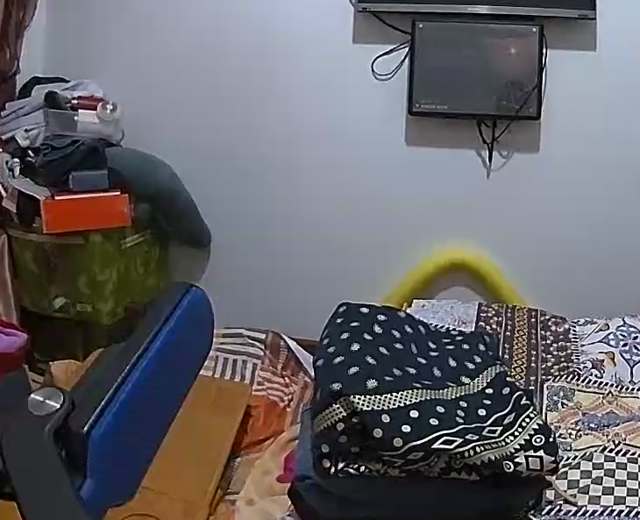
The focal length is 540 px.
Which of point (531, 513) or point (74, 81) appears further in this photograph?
point (74, 81)

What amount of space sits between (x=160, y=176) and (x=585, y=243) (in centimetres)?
136.0

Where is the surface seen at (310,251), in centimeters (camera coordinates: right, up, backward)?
(-3.1, 2.8, -180.2)

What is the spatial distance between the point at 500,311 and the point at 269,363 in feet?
1.703

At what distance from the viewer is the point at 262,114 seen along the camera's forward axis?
5.639 feet

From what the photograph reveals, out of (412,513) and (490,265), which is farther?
(490,265)

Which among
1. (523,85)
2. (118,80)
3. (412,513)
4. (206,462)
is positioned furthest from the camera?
(118,80)

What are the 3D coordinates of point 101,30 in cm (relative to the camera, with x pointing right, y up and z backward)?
(-88.0, 80.9, -182.1)

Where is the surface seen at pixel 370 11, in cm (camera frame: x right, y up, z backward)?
(13.5, 73.5, -148.3)

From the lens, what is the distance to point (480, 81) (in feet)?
4.693

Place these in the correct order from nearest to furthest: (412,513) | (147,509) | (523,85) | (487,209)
(412,513)
(147,509)
(523,85)
(487,209)

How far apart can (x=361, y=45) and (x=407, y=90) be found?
0.668 ft

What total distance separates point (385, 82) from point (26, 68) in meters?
1.468

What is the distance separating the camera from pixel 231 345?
1246 mm

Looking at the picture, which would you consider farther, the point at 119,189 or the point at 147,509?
the point at 119,189

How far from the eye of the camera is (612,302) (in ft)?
5.171

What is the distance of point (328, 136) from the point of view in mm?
1679

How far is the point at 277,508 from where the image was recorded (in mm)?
659

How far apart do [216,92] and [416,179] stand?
729mm

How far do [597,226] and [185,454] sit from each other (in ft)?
4.440

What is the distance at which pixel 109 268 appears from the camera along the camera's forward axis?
1.558 metres

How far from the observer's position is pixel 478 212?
1.616 m

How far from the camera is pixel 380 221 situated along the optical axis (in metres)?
1.708
